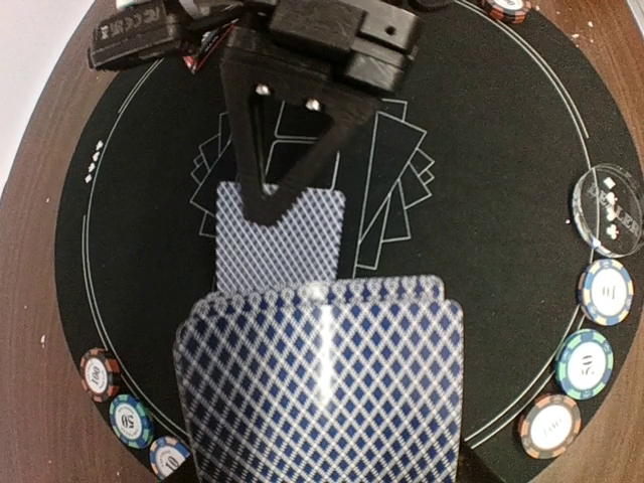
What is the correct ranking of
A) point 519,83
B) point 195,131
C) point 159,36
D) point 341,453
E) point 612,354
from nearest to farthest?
point 341,453
point 159,36
point 612,354
point 519,83
point 195,131

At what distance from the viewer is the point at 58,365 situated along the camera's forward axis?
0.731ft

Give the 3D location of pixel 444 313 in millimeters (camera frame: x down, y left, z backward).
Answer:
(12, -22, -63)

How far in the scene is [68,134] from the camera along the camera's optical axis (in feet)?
0.890

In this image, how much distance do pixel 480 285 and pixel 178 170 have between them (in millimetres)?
215

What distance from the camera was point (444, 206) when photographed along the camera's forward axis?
7.38 inches

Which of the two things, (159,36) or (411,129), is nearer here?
(159,36)

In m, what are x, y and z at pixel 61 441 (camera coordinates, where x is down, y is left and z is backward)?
(0.175, 0.249, -0.210)

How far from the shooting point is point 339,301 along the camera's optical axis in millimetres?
62

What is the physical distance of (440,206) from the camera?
0.616ft

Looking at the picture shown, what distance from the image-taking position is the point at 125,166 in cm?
23.8

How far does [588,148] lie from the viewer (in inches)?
6.90

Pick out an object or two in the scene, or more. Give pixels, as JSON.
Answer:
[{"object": "clear dealer disc", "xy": [609, 205]}]

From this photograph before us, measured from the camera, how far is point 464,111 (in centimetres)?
19.5

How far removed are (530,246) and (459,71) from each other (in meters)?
0.127

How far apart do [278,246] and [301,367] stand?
0.111m

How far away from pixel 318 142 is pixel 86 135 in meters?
0.276

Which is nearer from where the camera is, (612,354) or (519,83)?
(612,354)
